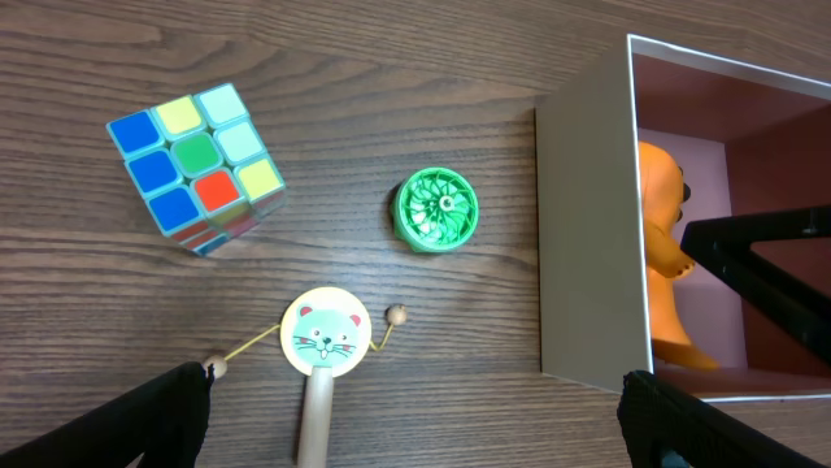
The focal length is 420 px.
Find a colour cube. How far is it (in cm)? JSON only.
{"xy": [199, 167], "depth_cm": 18.6}
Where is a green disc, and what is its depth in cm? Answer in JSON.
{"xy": [438, 209], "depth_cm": 25.3}
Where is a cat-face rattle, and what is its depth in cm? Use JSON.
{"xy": [326, 337], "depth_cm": 23.5}
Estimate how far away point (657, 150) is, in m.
0.26
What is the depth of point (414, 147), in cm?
28.1
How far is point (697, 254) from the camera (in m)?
0.20
